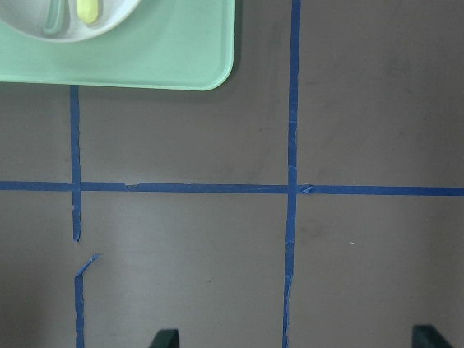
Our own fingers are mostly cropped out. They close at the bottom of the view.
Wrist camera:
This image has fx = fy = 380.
teleop check: sideways distance from claw to the round white plate at pixel (25, 16)?
a. 0.27 m left
b. 0.27 m right

a

In the image seen by the wrist camera, must the arm shift upward or downward to aim at the round white plate at pixel (25, 16)?
a. down
b. up

b

Estimate the camera's range to the round white plate at pixel (25, 16).
a. 0.86 m
b. 1.82 m
c. 0.41 m

c

